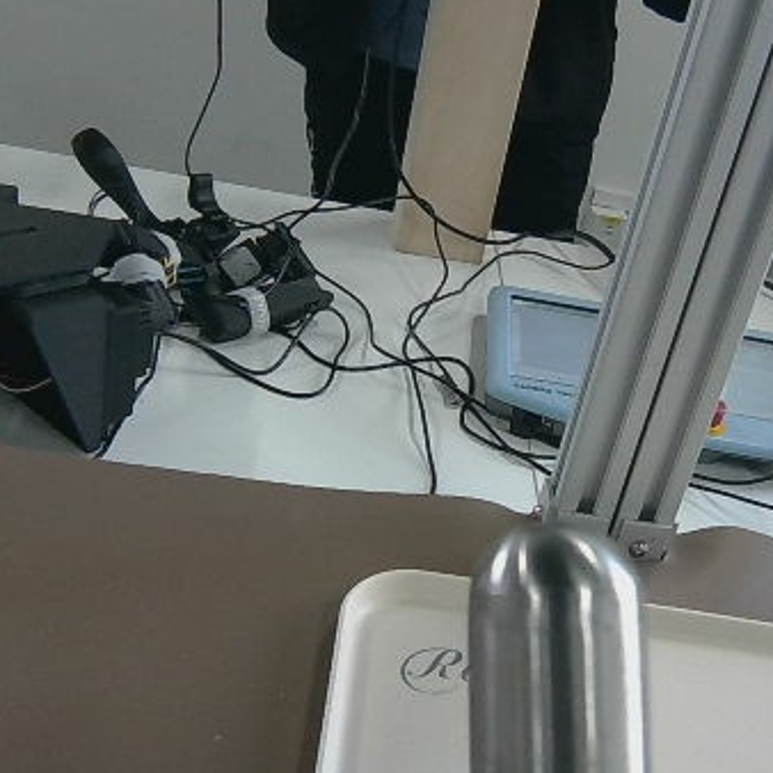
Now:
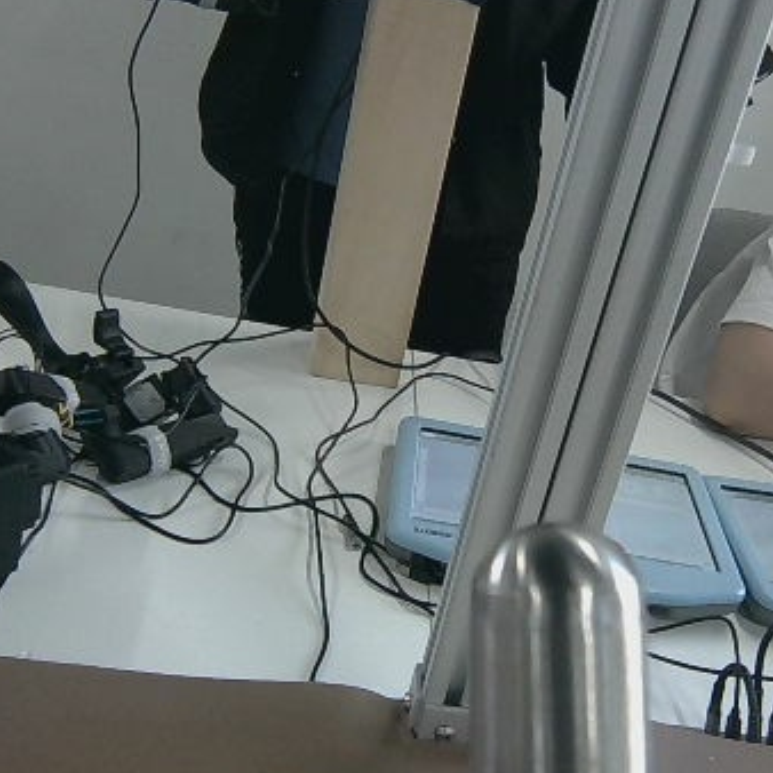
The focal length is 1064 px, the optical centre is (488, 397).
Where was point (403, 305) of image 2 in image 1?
[489, 179]
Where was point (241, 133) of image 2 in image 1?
[315, 16]
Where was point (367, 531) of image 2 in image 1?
[464, 390]
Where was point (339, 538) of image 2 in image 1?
[438, 396]
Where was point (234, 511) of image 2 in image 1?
[333, 370]
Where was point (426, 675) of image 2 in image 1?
[558, 487]
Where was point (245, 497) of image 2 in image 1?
[343, 358]
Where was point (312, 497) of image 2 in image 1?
[408, 359]
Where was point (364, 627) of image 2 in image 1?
[470, 475]
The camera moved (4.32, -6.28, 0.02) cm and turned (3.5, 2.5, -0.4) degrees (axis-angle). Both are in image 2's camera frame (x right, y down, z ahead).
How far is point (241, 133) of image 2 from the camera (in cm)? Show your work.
Match in image 1: (315, 16)
Lens distortion: small
Without the rotation = (315, 16) rotated by (-3.5, -2.5, 0.4) degrees = (273, 84)
Shift in y = 84 - 133 = -49 px
Pixels from centre = 84 - 397 = -313 px
Depth = (focal length · move down - pixels from centre · move ahead) / shift = (1064 · (-6.28) - (-313) · 0.02) / (-49) = (-6681.92 - (-6.26)) / (-49) = -6675.66 / (-49) = 136.2 cm
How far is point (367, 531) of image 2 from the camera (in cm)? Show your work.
Match in image 1: (464, 390)
Lens distortion: small
Without the rotation = (464, 390) rotated by (-3.5, -2.5, 0.4) degrees = (417, 455)
Shift in y = 455 - 531 = -76 px
Pixels from centre = 455 - 397 = 58 px
Depth = (focal length · move down - pixels from centre · move ahead) / shift = (1064 · (-6.28) - 58 · 0.02) / (-76) = (-6681.92 - 1.16) / (-76) = -6683.08 / (-76) = 87.9 cm
